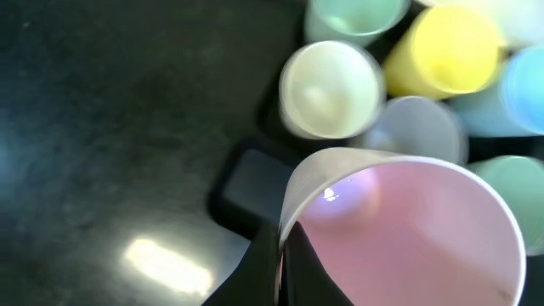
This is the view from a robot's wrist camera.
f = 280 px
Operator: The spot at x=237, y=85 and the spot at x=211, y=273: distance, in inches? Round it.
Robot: That's roughly 8 inches.
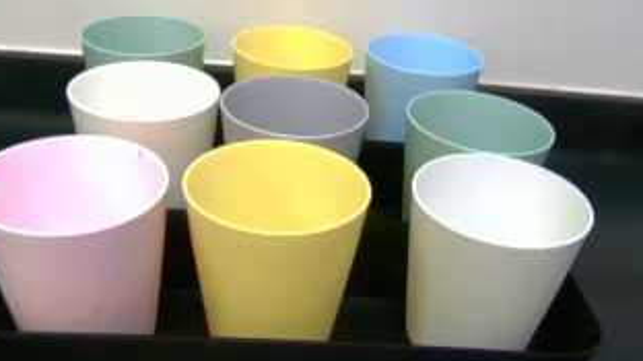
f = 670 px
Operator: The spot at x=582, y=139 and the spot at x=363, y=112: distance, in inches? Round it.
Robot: That's roughly 10 inches.
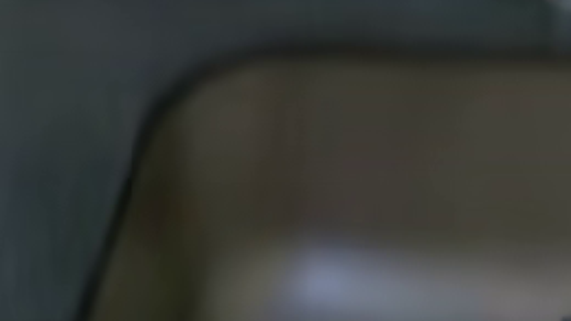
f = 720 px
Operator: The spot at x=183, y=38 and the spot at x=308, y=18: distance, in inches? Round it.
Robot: That's roughly 3 inches.
